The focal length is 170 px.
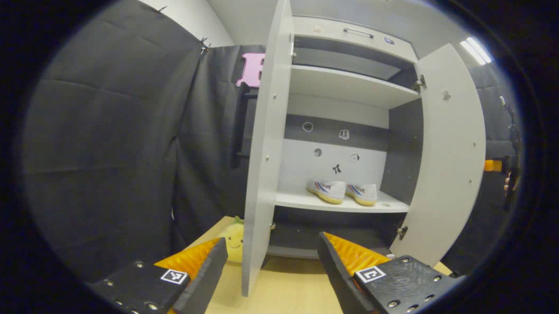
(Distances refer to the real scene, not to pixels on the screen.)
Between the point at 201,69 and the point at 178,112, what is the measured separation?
0.306 m

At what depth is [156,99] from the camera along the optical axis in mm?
514

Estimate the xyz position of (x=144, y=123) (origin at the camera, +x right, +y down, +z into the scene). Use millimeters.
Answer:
(-516, -145, 480)

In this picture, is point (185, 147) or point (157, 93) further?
point (185, 147)

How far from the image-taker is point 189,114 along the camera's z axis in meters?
0.735

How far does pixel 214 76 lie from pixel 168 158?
1.749ft

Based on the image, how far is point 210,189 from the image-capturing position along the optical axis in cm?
75.4

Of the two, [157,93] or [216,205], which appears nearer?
[157,93]

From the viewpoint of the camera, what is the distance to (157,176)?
590mm

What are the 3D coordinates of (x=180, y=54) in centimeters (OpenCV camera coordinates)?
(-47.4, -57.0, 56.2)

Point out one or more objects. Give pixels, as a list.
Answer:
- floor (287,302)
- shoe cabinet (350,84)
- yellow plush toy (233,239)

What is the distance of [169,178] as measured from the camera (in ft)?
2.235

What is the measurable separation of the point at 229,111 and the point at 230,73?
0.244 m

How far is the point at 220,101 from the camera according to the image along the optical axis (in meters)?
0.749

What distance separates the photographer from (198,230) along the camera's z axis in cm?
76.0

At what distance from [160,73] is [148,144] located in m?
0.346

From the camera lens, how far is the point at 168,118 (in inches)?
24.59
